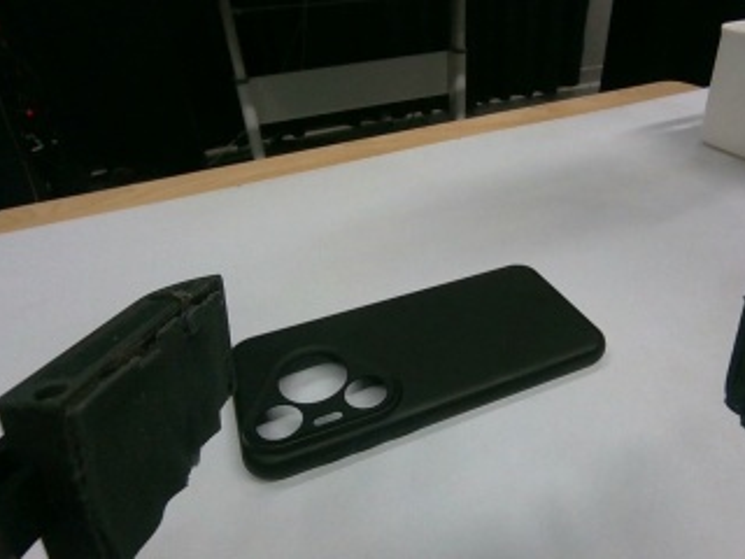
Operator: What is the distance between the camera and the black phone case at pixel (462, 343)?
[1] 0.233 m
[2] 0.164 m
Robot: 1
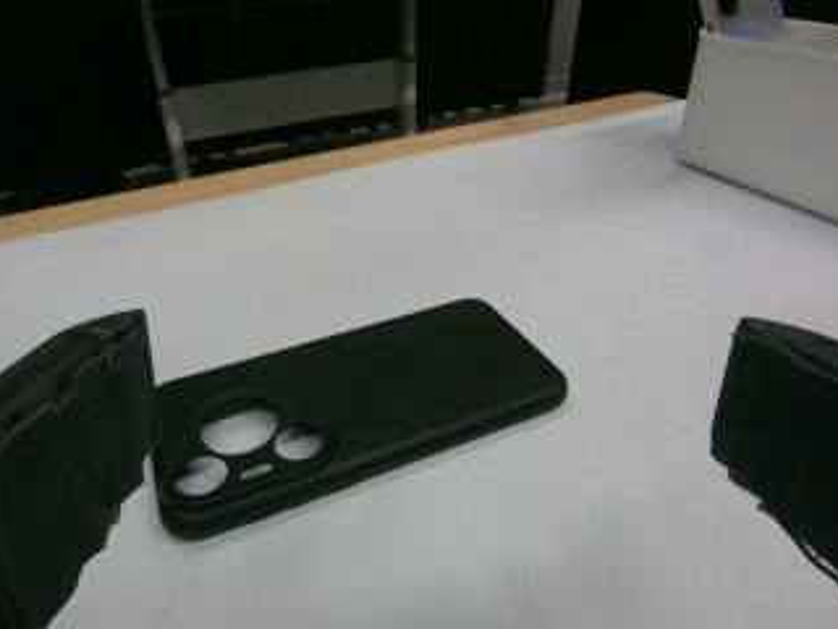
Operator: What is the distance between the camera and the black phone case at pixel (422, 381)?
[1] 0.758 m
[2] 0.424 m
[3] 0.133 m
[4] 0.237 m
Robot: 4
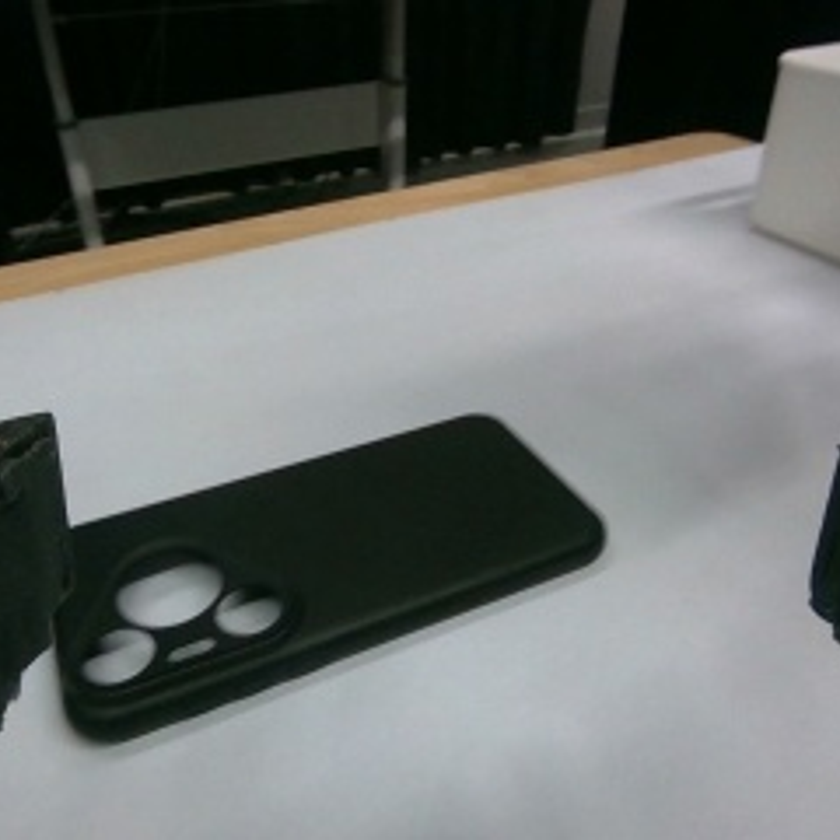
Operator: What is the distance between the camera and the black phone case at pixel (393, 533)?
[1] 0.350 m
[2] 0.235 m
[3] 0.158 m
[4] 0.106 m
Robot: 2
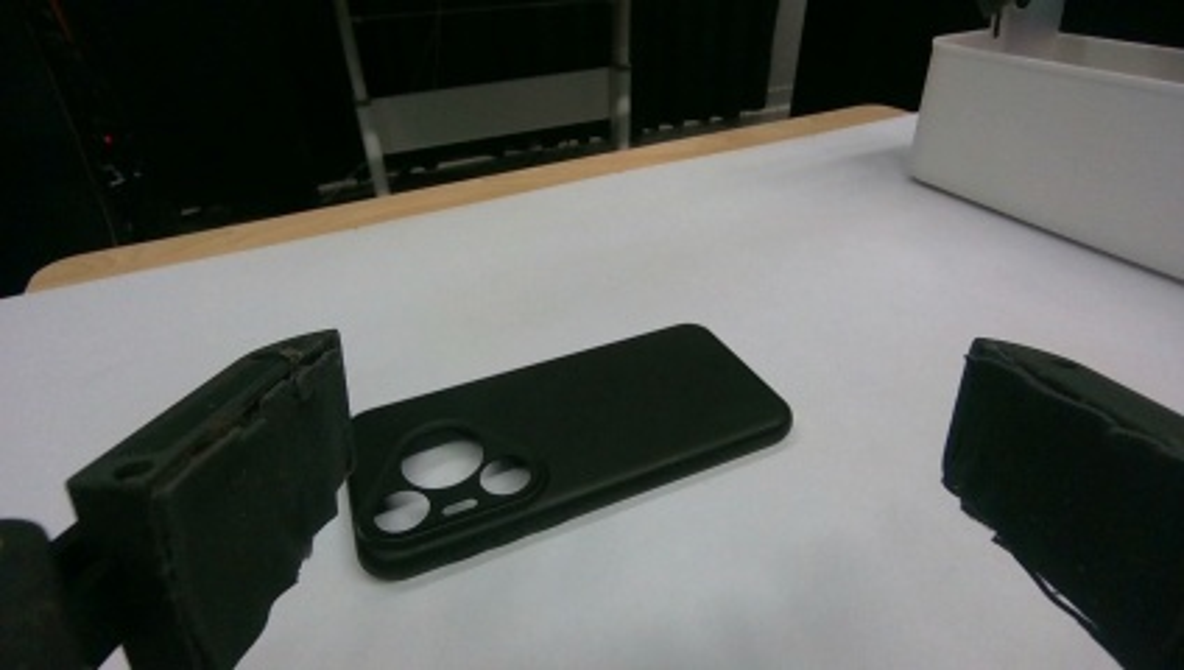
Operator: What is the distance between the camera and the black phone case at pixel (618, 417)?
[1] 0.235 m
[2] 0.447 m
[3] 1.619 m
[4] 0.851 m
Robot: 1
